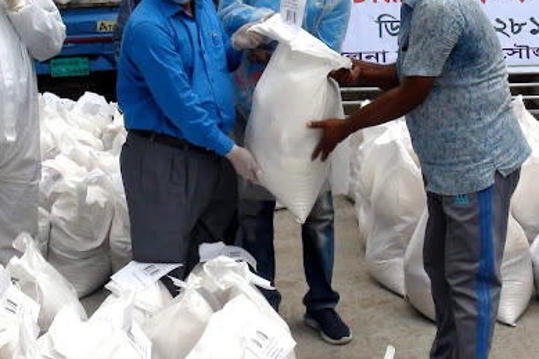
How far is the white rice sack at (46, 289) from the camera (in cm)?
328.1
